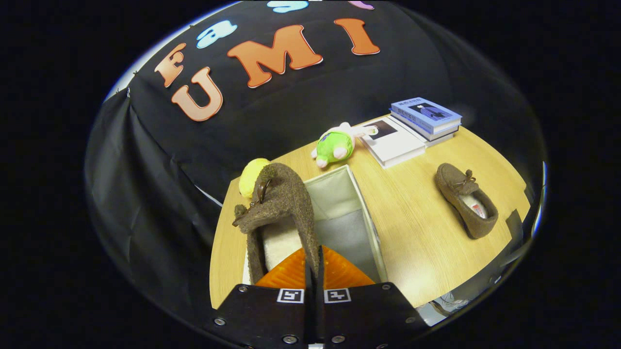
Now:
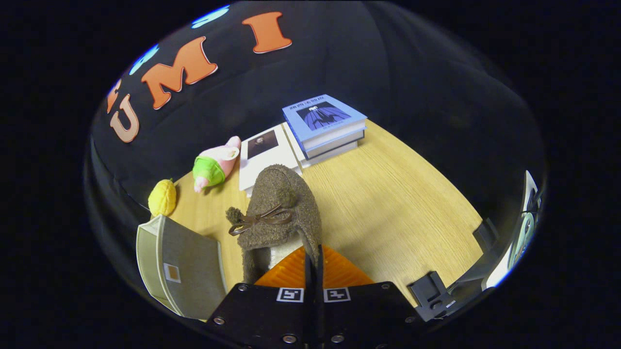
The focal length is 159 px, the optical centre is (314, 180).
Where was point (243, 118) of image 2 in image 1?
[345, 109]
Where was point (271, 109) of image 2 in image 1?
[365, 104]
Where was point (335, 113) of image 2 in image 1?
[440, 112]
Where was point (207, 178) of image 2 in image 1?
[346, 150]
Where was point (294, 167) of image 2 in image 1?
[419, 147]
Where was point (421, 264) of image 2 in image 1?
[504, 207]
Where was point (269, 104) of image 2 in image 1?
[365, 99]
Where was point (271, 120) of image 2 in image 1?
[366, 114]
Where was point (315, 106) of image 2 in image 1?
[421, 105]
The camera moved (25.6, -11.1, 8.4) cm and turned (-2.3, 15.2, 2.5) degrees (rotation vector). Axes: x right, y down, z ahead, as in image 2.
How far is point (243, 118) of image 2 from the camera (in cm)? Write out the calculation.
Match in image 1: (345, 109)
Lens distortion: too large to triangulate
Estimated depth ≈ 59.9 cm
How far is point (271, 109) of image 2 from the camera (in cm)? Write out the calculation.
Match in image 1: (365, 104)
Lens distortion: too large to triangulate
Estimated depth ≈ 61.6 cm
